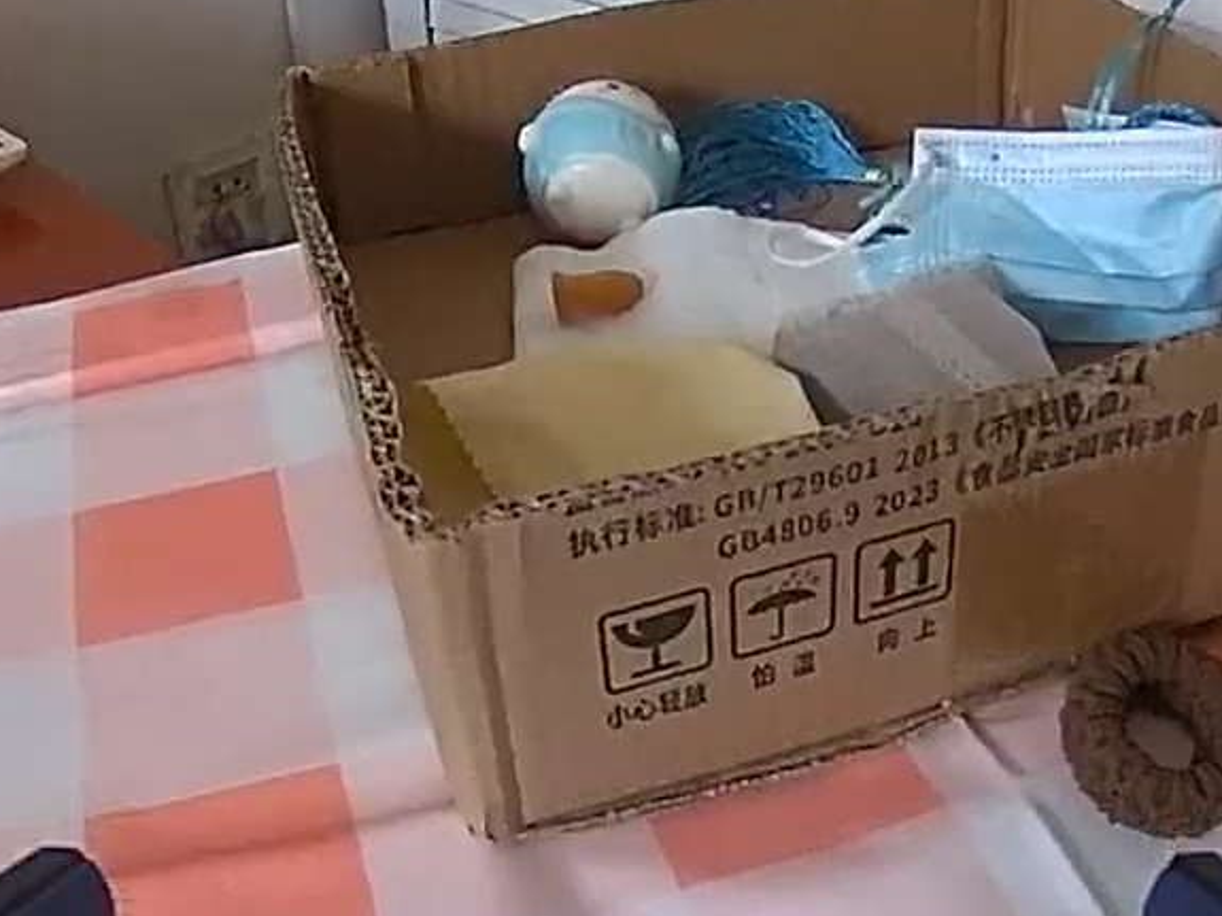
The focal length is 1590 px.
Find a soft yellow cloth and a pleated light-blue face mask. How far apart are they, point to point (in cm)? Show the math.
Soft yellow cloth: pixel (604, 411), depth ≈ 34.9 cm
Pleated light-blue face mask: pixel (1099, 228), depth ≈ 39.3 cm
Difference across the image ≈ 13.6 cm
Depth difference = 39.3 - 34.9 = 4.4 cm
Straight-line distance = √(difference across the image² + depth difference²) = √(13.6² + 4.4²) = 14.3 cm
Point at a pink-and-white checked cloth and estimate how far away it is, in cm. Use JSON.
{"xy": [37, 572], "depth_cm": 37.8}
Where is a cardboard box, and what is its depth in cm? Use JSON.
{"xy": [710, 621], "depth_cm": 28.1}
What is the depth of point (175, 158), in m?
1.063
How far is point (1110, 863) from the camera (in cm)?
28.5
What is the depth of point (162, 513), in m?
0.396
